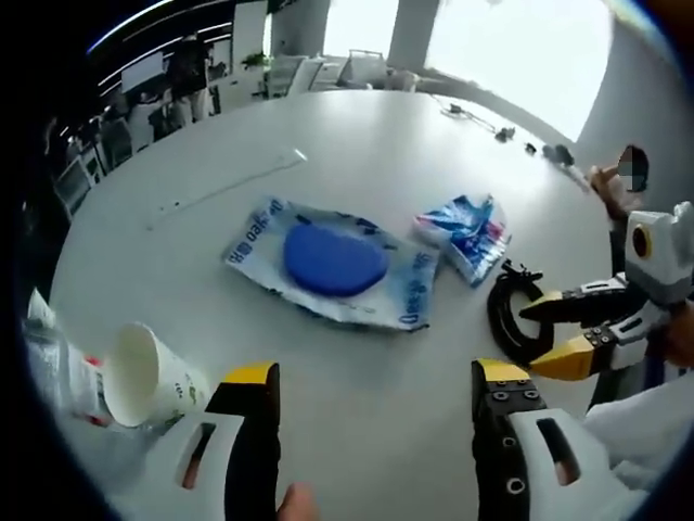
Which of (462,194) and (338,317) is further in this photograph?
(462,194)

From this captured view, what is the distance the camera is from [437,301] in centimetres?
22.3

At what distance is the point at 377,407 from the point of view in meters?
0.16

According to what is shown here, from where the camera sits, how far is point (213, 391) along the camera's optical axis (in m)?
0.14

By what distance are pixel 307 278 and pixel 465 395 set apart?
0.589 feet

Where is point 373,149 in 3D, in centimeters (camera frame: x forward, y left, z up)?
(40.9, -0.8, 23.2)

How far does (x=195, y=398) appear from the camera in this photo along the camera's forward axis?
0.11 metres

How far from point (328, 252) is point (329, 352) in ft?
0.32

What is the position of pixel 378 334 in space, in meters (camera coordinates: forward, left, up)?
(0.196, -0.008, -0.059)

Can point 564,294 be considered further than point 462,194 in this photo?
No

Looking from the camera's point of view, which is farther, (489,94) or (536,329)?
(489,94)

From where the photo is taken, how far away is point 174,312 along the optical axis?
0.17 meters

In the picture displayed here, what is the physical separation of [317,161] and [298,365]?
12.74 inches

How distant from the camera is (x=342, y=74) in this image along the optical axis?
5.565 feet

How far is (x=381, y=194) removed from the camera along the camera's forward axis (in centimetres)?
31.7

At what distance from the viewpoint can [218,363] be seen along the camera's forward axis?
0.16 meters

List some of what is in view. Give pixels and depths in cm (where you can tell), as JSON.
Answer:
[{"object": "blue disc", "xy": [336, 261], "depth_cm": 22.2}, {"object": "black cable coil", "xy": [508, 315]}, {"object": "paper cup", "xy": [146, 375]}, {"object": "clear wrapper", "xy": [54, 358]}, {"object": "thin white stick", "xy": [254, 176], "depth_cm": 31.7}]

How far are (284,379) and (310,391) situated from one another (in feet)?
0.08
